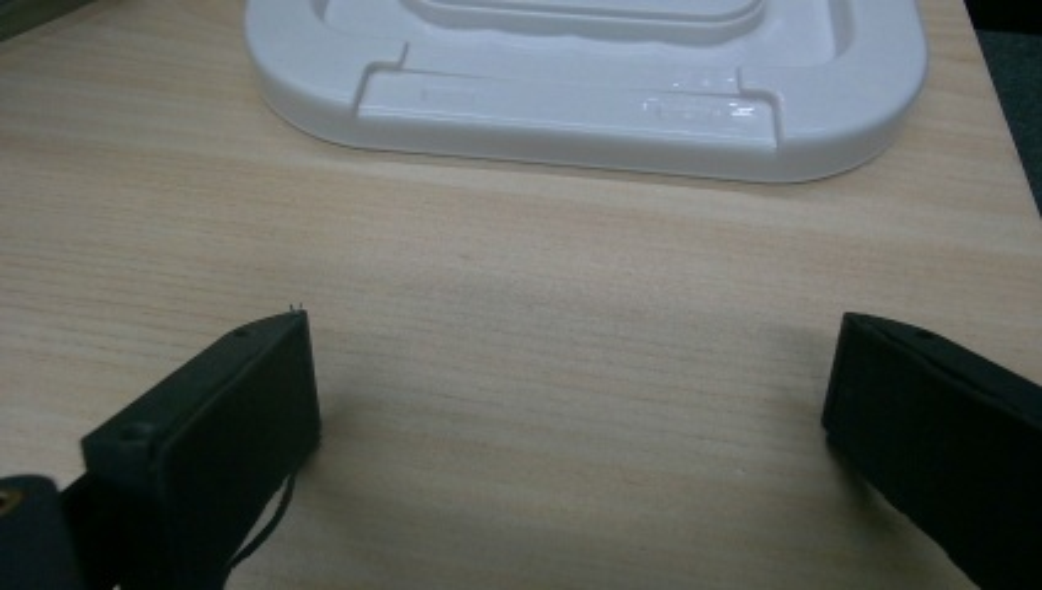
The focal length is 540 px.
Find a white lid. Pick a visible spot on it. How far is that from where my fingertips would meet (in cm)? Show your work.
Where the fingertips would meet: at (562, 325), depth ~ 11.2 cm
White lid: at (591, 87), depth ~ 12.4 cm
Forward = object depth - fingertip depth = 12.4 - 11.2 = 1.2 cm
Right of the fingertips ~ 0.8 cm
Down from the fingertips ~ -5.5 cm
Distance = sqrt(forward**2 + right**2 + down**2) = sqrt(1.2**2 + 0.8**2 + (-5.5)**2) = 5.7 cm
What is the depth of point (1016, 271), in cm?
11.2
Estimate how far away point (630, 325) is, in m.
0.11
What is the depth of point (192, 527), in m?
0.06
